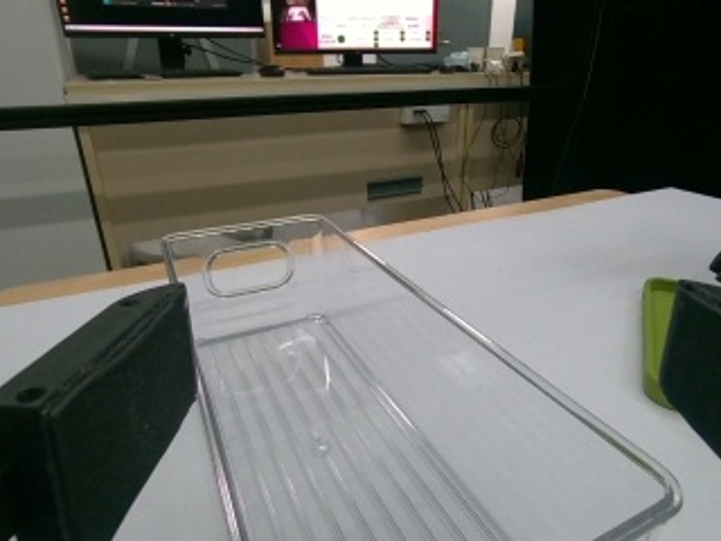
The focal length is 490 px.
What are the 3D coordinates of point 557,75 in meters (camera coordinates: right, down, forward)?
(0.607, -0.600, 1.477)

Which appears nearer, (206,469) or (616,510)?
(616,510)

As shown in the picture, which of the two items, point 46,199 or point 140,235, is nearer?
point 46,199

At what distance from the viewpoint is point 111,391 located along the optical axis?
6.7 centimetres

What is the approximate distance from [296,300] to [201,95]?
1164 millimetres

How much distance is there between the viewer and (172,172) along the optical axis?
138.3cm

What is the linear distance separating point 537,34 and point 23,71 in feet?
4.53

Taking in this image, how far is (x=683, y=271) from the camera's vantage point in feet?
1.32

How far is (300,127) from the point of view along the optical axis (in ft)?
4.89

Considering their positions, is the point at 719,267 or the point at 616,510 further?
the point at 719,267

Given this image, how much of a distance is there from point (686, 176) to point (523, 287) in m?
1.25

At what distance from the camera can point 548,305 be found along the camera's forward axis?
35.6 centimetres

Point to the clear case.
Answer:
(348, 406)

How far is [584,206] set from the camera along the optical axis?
0.59 meters

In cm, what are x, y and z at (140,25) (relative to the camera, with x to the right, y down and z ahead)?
(-69.3, -77.2, 155.1)

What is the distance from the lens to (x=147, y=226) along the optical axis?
4.617 feet

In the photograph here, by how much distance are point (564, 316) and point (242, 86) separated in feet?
4.13

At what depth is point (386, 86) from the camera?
153.8cm
